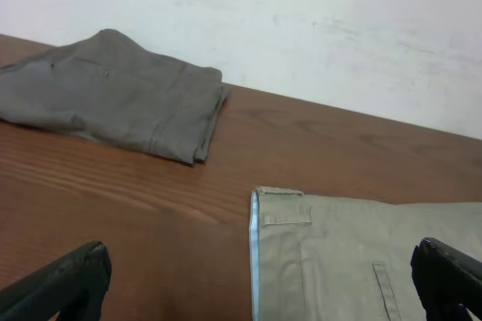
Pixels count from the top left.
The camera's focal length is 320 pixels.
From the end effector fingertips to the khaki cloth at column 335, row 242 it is 25 cm.
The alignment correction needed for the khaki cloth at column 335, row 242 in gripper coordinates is 7 cm to the right and 16 cm down.
